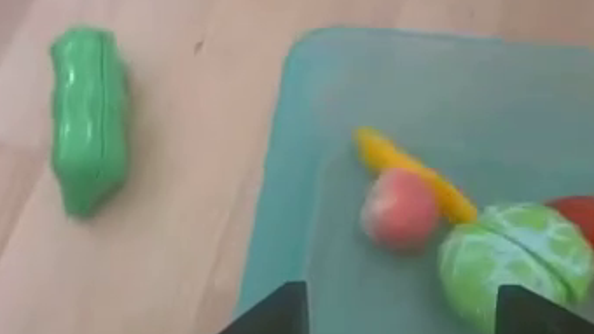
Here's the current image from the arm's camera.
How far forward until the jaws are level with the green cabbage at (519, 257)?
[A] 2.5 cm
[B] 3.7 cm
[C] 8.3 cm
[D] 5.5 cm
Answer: [C] 8.3 cm
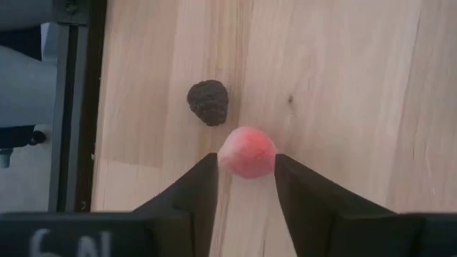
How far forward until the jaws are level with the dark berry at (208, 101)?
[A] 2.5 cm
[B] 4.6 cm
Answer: [A] 2.5 cm
